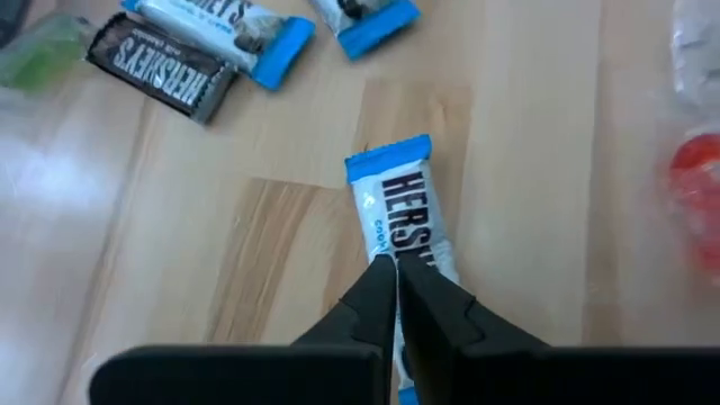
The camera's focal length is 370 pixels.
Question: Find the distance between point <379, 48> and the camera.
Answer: Point <379, 48> sits about 0.15 m away.

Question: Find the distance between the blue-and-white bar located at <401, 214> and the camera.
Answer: The blue-and-white bar located at <401, 214> sits about 0.12 m away.

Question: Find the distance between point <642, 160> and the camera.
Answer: Point <642, 160> sits about 0.13 m away.

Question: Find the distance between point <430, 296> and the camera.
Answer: Point <430, 296> sits about 0.08 m away.

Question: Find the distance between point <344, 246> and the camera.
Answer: Point <344, 246> sits about 0.14 m away.

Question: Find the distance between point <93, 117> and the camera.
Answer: Point <93, 117> sits about 0.17 m away.

